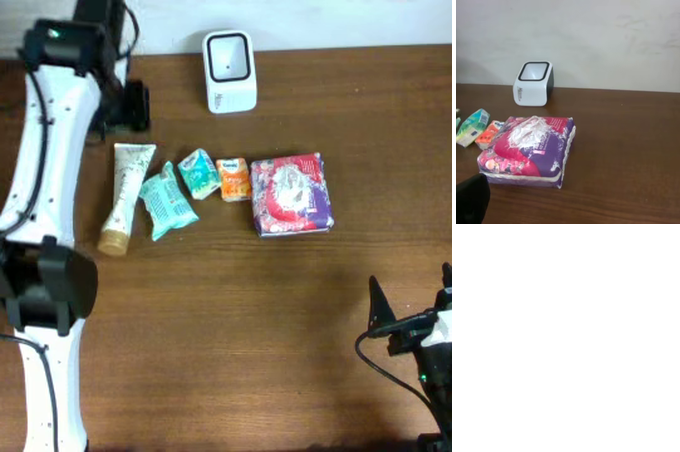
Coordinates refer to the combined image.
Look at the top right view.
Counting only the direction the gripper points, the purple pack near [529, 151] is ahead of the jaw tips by 6.5 in.
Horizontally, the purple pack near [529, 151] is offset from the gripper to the left.
